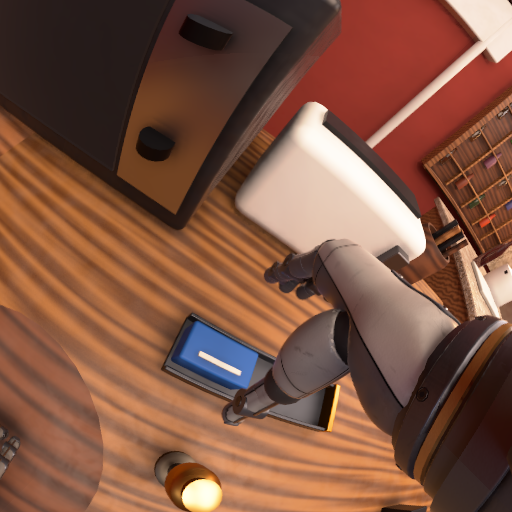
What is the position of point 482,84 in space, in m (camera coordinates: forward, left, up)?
(1.015, -1.585, 1.200)

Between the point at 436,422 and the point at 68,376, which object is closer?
the point at 436,422

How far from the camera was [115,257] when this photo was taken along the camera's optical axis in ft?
1.073

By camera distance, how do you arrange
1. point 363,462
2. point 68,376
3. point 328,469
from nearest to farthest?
point 68,376
point 328,469
point 363,462

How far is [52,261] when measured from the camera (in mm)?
271

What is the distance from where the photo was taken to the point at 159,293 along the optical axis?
0.341 m

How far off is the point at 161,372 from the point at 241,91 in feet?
1.084

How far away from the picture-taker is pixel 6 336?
19.6cm

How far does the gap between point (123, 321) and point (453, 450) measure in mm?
341

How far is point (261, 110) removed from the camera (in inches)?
9.55

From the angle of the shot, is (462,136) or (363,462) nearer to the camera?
(363,462)

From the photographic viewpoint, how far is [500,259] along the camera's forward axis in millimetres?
1841

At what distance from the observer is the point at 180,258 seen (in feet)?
1.260

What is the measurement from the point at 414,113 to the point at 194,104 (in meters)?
1.898

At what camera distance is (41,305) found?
24.1cm

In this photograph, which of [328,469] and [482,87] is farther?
[482,87]

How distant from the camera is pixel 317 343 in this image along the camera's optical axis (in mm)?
93

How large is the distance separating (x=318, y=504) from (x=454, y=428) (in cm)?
45.9

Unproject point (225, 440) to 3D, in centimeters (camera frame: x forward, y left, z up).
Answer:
(28.6, 4.1, -24.9)

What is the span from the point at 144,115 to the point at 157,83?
4.5cm

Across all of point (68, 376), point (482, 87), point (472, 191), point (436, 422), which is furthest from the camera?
point (472, 191)

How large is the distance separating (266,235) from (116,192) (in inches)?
11.42

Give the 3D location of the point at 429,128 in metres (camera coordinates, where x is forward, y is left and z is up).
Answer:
(1.442, -1.278, 0.939)
